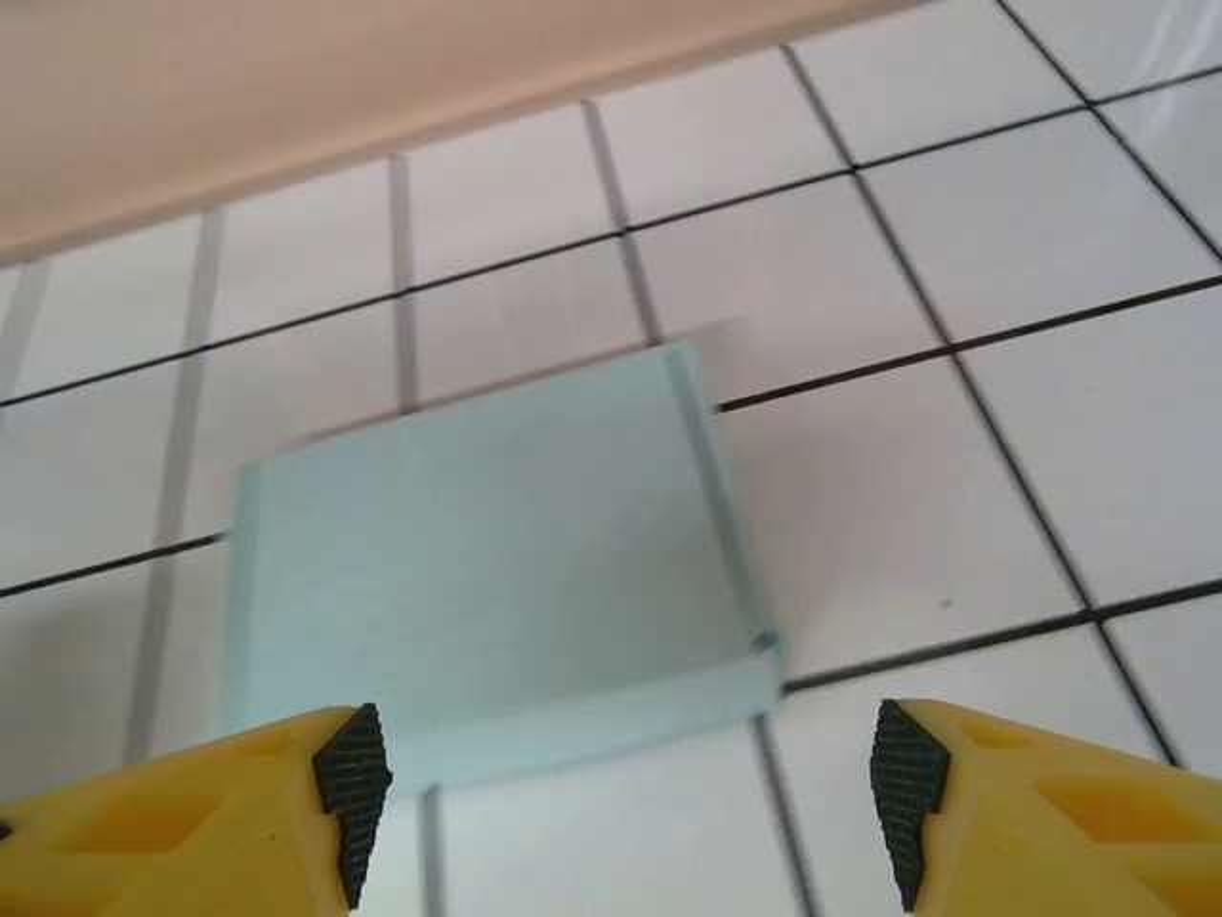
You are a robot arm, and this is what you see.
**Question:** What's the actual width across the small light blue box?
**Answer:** 14.8 centimeters

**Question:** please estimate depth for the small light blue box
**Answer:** 20.7 centimeters

